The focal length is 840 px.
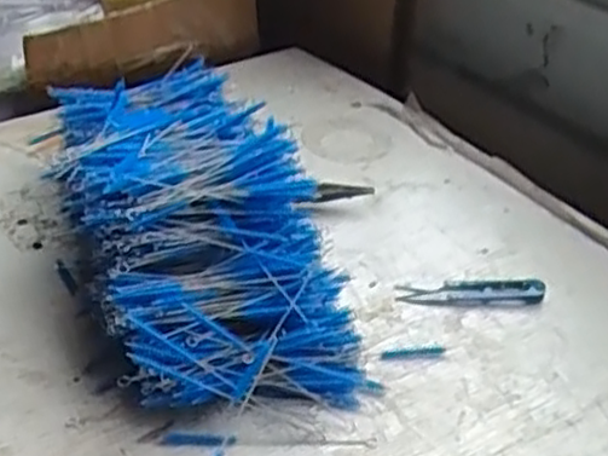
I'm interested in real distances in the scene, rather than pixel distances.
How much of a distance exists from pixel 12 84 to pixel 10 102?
2.2 cm

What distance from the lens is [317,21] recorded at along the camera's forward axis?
153.6cm

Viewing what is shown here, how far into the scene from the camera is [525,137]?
0.937 meters

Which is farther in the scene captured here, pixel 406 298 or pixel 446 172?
pixel 446 172

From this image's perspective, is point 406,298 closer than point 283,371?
No

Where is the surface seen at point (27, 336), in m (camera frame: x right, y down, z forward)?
(-0.198, 0.078, 0.584)

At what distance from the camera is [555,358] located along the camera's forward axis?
0.584m

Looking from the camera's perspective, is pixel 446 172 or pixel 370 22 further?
pixel 370 22

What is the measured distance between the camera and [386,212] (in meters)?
0.729

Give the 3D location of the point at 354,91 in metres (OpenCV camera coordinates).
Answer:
(0.054, -0.149, 0.931)

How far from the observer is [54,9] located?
3.444 feet

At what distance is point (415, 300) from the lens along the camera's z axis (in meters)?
0.631

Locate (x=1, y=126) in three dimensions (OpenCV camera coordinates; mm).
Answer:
(-323, -109, 873)

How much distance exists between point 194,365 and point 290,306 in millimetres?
71

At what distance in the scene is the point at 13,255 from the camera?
2.211 ft

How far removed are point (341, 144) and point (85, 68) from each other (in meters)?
0.315

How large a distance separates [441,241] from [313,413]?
0.748 ft

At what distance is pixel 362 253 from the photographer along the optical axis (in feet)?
2.214

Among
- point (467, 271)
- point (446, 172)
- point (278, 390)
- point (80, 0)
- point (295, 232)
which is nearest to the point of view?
point (278, 390)

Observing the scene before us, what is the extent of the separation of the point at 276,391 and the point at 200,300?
0.075 m

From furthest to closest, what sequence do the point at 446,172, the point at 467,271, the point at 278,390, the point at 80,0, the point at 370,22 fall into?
1. the point at 370,22
2. the point at 80,0
3. the point at 446,172
4. the point at 467,271
5. the point at 278,390

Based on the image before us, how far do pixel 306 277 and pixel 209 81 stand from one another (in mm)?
289

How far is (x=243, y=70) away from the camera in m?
1.002
